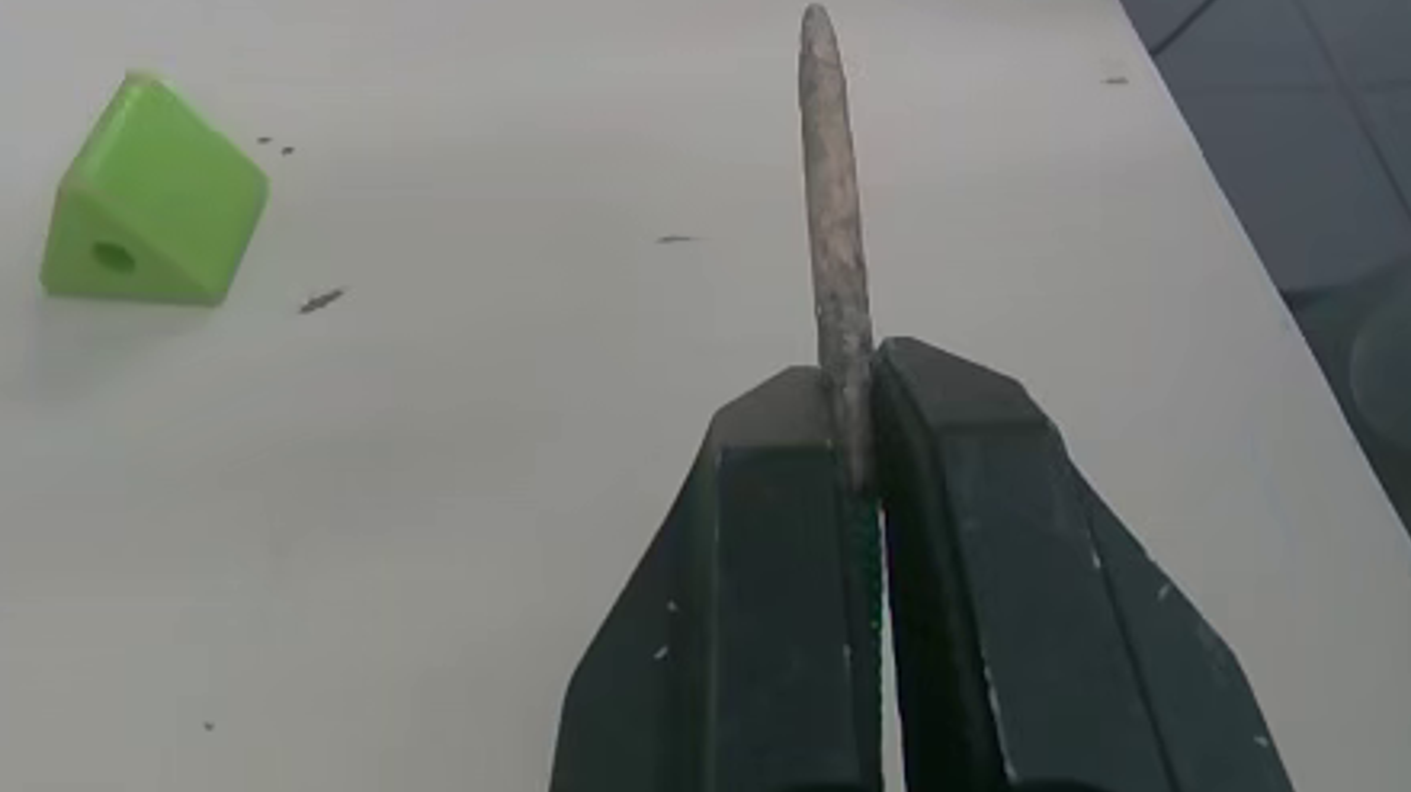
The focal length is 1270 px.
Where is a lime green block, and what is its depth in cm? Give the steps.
Location: (158, 203)
Edge pixels: (119, 296), (194, 116)
Apparent span = √((194 − 119)² + (296 − 116)²) = 195 px
Actual span ≈ 3.4 cm
Distance from the camera = focal length × actual span / apparent span = 1270 × 3.4 / 195 = 22.1 cm
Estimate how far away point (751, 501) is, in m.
0.07
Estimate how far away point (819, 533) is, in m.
0.07
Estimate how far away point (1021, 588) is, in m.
0.07
